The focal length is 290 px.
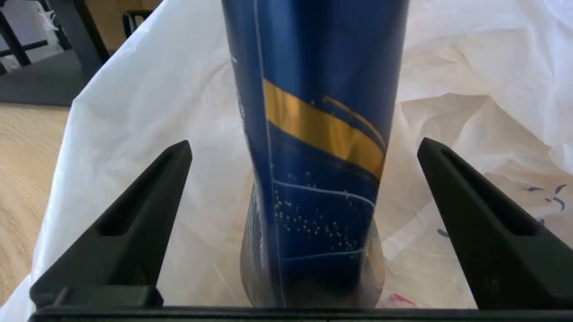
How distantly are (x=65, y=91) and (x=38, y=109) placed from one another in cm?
3.6

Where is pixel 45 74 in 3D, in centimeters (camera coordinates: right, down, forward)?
(-34.8, -12.4, 42.1)

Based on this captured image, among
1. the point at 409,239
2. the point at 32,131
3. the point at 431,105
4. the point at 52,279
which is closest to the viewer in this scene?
the point at 52,279

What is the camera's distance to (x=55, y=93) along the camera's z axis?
0.360m

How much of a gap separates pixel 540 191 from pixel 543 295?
135 mm

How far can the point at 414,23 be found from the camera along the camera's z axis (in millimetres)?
146

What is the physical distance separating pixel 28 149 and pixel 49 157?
35 millimetres

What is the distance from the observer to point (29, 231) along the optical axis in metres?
0.188

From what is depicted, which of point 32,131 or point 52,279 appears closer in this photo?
point 52,279

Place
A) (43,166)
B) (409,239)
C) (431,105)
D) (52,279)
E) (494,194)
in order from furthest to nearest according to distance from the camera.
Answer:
(43,166) > (431,105) > (409,239) > (494,194) > (52,279)

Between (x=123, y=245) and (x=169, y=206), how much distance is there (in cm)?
2.6

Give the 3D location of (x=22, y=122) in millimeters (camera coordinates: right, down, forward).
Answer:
(-291, -42, 322)

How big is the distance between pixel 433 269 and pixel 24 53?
0.994 metres

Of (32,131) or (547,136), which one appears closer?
(547,136)

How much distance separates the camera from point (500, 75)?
0.143 meters

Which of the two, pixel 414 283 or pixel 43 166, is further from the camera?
pixel 43 166

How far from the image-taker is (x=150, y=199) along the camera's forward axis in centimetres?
8.6

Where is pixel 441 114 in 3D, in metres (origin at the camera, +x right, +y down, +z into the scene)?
(0.105, -0.031, 0.196)

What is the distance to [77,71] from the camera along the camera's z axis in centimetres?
42.0

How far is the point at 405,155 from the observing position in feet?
0.632

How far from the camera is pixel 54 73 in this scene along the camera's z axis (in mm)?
420

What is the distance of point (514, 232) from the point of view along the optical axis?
0.258 ft

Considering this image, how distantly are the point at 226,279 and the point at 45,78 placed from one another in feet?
1.469
